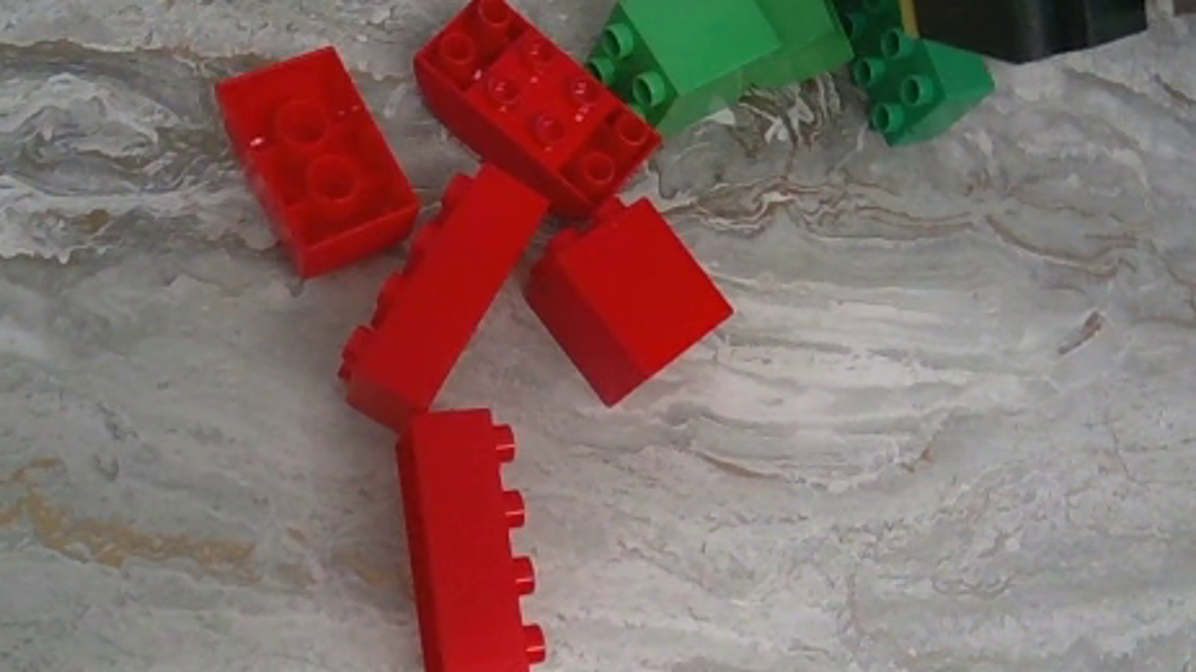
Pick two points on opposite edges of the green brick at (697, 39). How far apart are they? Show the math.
Actual span: about 4.6 cm
Endpoints: (615, 90), (756, 3)
Span in pixels = sqrt((756 - 615)^2 + (90 - 3)^2) = 166 px
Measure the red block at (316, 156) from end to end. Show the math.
Actual span: about 5.1 cm
Endpoints: (272, 68), (366, 255)
Span in pixels = sqrt((366 - 272)^2 + (255 - 68)^2) = 209 px
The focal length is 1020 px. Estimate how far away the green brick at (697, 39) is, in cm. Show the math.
Depth = focal length * actual span / span in pixels = 1020 * 4.6 / 166 = 28.3 cm
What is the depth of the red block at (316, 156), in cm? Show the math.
Depth = focal length * actual span / span in pixels = 1020 * 5.1 / 209 = 24.9 cm
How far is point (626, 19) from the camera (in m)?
0.274
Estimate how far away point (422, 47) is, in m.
0.267
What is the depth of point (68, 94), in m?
0.256
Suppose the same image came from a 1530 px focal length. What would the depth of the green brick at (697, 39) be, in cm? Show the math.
Depth = focal length * actual span / span in pixels = 1530 * 4.6 / 166 = 42.4 cm
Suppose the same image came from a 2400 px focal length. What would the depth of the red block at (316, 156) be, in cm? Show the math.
Depth = focal length * actual span / span in pixels = 2400 * 5.1 / 209 = 58.6 cm
